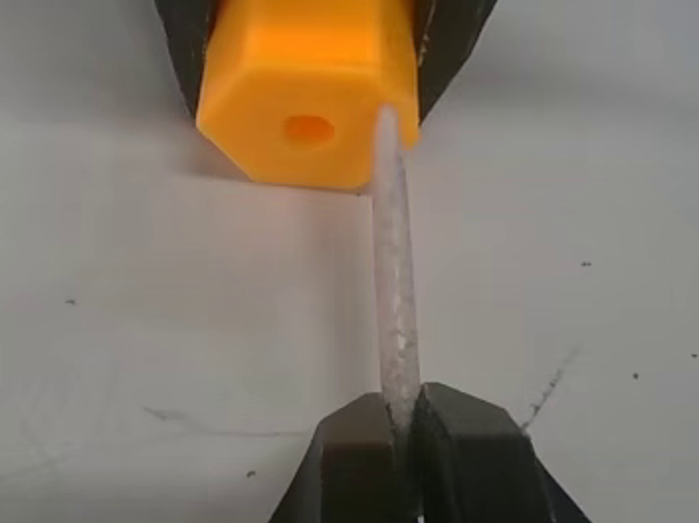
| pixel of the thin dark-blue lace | Not in view. |
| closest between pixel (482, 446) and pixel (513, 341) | Pixel (482, 446). |
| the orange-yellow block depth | 10 cm. |
